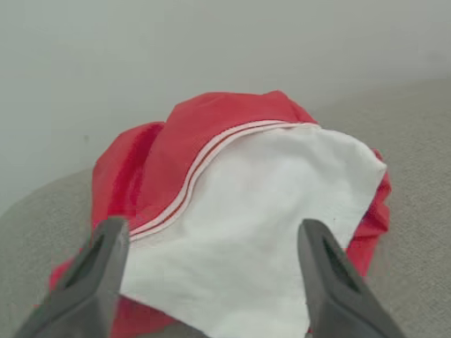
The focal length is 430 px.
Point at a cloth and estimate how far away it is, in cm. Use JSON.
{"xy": [214, 177], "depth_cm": 21.3}
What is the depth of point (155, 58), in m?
0.61
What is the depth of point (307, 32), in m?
0.70
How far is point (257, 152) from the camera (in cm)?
21.6
